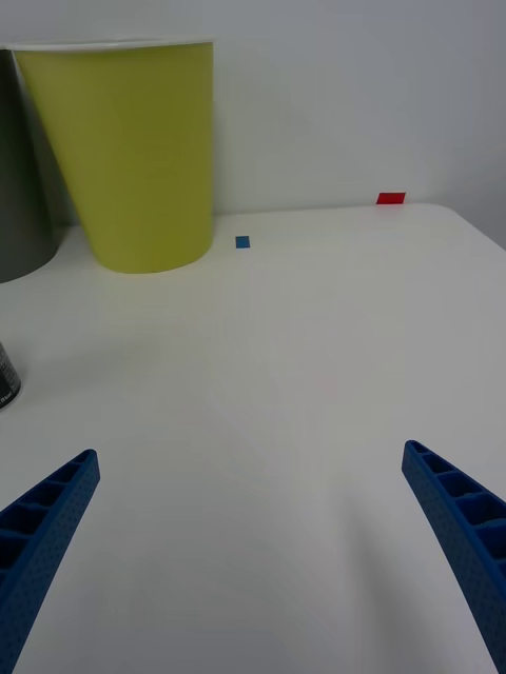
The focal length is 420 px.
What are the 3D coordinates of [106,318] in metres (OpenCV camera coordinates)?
(-0.146, -0.022, 0.426)

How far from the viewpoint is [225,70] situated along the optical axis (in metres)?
0.523

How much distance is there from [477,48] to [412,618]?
0.647m

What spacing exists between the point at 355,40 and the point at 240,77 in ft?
0.493

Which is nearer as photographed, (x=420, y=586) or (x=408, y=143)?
(x=420, y=586)

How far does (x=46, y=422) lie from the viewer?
0.315m

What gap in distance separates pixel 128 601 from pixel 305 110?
0.587 meters

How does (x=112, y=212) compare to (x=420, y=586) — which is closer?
(x=420, y=586)

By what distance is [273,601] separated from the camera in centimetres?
21.3

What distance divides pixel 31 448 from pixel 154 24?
498 millimetres

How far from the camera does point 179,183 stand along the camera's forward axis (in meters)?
0.447

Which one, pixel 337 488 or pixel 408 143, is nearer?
pixel 337 488

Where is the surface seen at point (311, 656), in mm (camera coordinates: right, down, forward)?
(30, 150, 194)

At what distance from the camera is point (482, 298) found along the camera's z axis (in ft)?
1.439

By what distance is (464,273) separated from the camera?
0.482 m

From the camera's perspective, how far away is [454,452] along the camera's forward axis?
284 mm

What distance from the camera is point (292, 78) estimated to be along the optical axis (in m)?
0.535
